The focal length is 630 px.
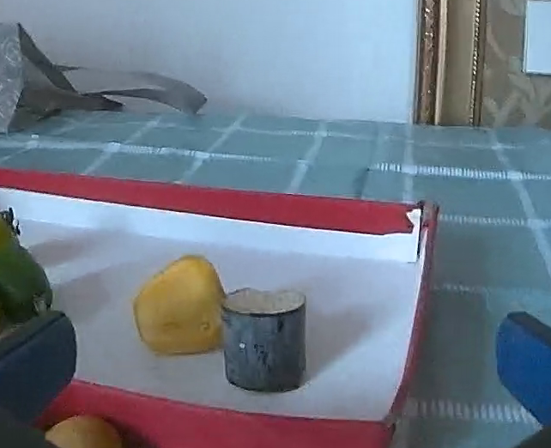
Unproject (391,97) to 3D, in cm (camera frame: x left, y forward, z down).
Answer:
(-15.7, 84.5, -17.0)

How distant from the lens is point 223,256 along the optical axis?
37.1cm

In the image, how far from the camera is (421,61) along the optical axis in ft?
2.407

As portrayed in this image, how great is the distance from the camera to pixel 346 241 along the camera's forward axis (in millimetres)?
369

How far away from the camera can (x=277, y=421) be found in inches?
7.59

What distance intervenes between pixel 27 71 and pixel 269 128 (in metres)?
0.266

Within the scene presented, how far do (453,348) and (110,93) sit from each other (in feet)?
2.042

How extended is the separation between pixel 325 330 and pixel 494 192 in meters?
0.249

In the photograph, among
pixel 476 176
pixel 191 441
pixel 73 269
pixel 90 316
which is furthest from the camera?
pixel 476 176

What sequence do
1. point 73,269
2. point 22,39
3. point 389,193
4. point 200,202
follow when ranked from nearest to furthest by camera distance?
point 73,269 → point 200,202 → point 389,193 → point 22,39

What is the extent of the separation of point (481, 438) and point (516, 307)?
0.112 metres

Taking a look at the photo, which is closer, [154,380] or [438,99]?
[154,380]

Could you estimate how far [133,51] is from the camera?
88.1 cm

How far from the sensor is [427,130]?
672 mm

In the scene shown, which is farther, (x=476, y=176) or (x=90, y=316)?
(x=476, y=176)

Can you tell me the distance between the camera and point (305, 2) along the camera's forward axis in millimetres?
819

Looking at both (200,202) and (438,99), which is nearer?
(200,202)

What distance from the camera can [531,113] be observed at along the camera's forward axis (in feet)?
2.427

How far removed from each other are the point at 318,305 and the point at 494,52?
0.531 m

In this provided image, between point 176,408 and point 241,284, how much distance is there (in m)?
0.145

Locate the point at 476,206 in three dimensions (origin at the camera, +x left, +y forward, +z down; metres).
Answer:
(-0.149, 0.459, -0.011)

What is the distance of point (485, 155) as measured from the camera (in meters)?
0.578

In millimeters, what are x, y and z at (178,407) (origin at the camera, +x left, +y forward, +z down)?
(31, 200, 60)
